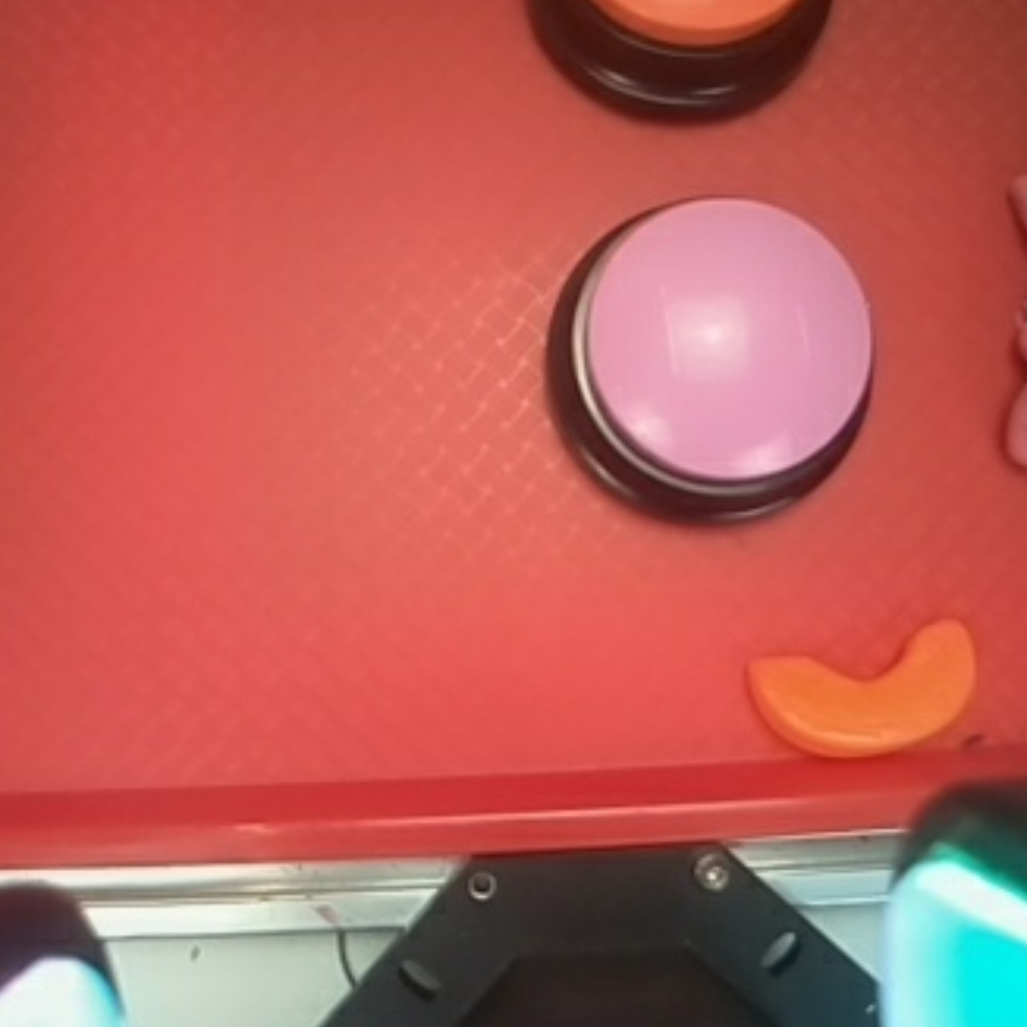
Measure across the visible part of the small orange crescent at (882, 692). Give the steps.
True size ≈ 5.9 cm
Edge pixels: (764, 718), (973, 674)
Size in the image = √((973 − 764)² + (718 − 674)²) = 214 px
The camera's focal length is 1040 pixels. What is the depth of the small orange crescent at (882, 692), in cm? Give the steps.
Depth = focal length × true size / size in the image = 1040 × 5.9 / 214 = 28.7 cm
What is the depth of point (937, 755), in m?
0.282
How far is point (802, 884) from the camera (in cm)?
28.8
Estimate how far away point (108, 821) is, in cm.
27.6
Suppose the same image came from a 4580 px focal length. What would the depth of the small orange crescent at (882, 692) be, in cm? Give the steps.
Depth = focal length × true size / size in the image = 4580 × 5.9 / 214 = 126.3 cm
